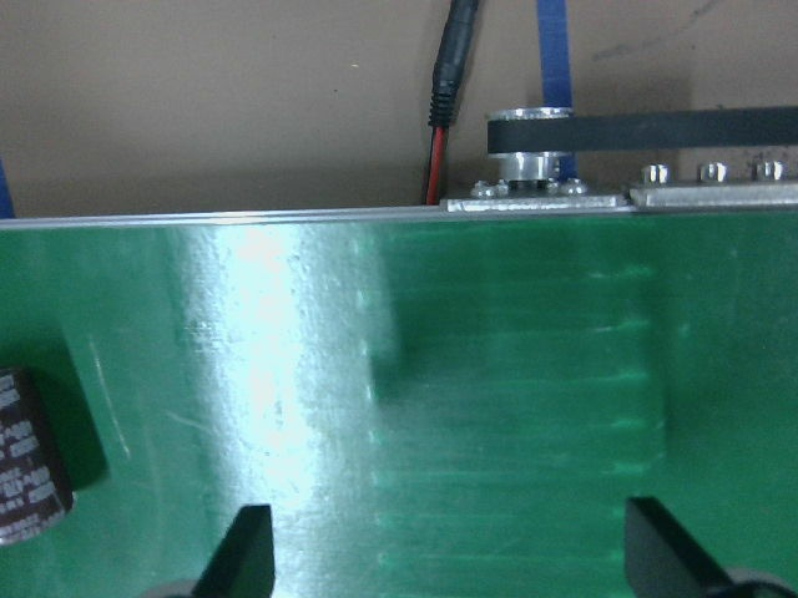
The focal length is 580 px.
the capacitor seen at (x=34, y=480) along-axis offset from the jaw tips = 0.04 m
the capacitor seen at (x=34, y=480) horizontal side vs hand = left
